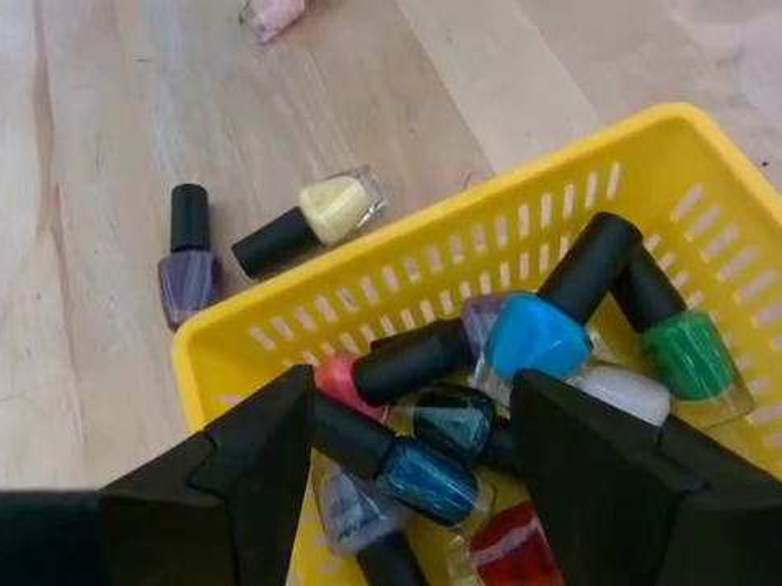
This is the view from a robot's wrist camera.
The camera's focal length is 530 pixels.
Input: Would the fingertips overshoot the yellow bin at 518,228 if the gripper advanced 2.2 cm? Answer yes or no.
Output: No
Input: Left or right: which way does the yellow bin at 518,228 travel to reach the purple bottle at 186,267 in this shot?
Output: left
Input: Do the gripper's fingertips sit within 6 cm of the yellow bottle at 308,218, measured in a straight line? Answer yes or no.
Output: No
